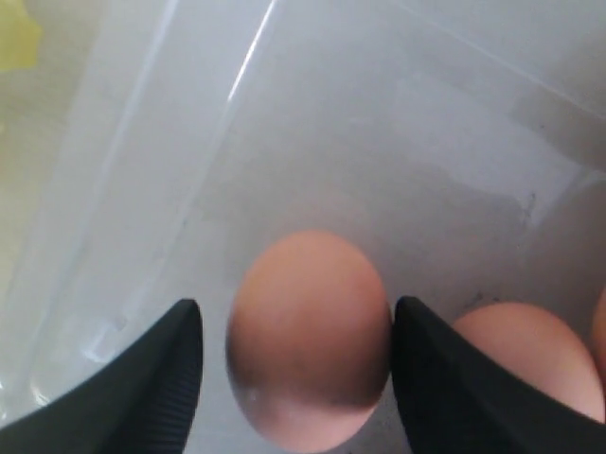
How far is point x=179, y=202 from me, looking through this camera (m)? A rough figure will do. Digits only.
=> 0.15
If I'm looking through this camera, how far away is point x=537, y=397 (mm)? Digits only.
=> 76
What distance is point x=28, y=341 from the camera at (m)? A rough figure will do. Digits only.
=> 0.18
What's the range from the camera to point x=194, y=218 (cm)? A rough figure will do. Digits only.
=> 15
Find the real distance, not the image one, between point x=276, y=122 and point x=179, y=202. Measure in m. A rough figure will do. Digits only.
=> 0.04
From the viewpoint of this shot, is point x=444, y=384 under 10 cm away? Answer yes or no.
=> yes
